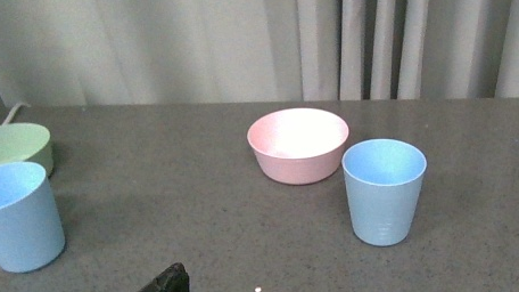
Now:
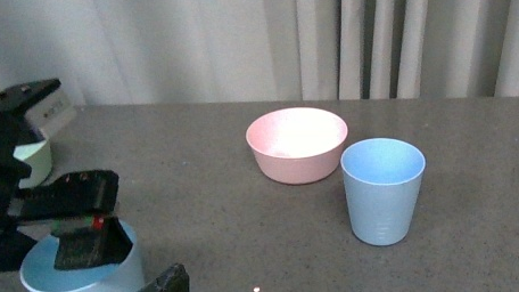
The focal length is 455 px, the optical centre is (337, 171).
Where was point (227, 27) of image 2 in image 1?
[228, 28]
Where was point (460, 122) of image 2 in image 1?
[460, 123]
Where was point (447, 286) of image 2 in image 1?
[448, 287]
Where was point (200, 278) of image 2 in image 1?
[202, 278]
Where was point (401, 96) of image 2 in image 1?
[401, 97]
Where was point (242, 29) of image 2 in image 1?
[244, 29]
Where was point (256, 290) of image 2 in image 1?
[258, 290]
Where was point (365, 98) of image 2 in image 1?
[366, 99]
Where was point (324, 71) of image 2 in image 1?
[325, 71]
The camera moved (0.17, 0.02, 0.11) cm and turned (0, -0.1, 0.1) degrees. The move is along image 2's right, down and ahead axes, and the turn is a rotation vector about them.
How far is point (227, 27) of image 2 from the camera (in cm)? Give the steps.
In image 1: (228, 28)
Lens distortion: small
Corrected for the turn = (228, 28) rotated by (0, 0.1, -0.1) degrees = (229, 28)
Parallax in x = 229 - 227 = 2 px, too small to triangulate
Estimated depth ≈ 66.0 cm
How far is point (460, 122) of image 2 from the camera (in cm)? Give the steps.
In image 1: (460, 123)
Lens distortion: small
Corrected for the turn = (460, 123) rotated by (0, 0.1, -0.1) degrees = (461, 123)
Parallax in x = 461 - 460 = 1 px, too small to triangulate
Estimated depth ≈ 65.6 cm
